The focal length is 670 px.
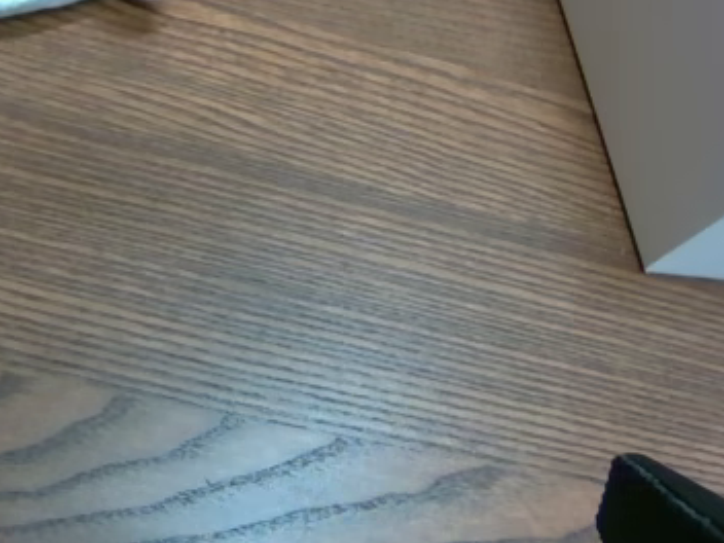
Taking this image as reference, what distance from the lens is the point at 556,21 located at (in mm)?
317

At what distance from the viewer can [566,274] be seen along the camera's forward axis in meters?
0.25

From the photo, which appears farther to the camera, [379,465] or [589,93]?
[589,93]

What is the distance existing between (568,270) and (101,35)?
188mm

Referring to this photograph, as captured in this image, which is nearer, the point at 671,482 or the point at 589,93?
the point at 671,482

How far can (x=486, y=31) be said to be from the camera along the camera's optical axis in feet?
0.98

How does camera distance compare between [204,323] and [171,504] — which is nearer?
[171,504]

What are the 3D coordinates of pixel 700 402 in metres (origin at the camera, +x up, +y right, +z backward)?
(-0.043, 0.112, -0.240)

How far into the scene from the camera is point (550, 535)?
200mm

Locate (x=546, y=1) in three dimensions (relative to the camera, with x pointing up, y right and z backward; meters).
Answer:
(0.129, 0.086, -0.323)

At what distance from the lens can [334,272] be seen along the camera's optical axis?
21.6 cm

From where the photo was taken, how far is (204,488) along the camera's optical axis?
0.17 m

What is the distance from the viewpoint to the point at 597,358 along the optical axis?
234mm

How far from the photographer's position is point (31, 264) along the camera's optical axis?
184 millimetres

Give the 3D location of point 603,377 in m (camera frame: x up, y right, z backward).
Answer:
(-0.034, 0.078, -0.231)

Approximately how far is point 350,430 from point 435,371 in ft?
0.11

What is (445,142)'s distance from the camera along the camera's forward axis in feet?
0.85

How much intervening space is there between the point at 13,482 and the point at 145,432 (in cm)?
3.4

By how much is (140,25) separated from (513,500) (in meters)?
0.20

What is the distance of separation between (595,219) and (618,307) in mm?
37

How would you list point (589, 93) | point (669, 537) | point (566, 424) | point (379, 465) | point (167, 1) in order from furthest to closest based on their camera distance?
point (589, 93), point (167, 1), point (566, 424), point (379, 465), point (669, 537)

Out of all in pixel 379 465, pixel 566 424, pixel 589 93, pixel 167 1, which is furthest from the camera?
pixel 589 93

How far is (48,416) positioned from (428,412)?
0.354 ft
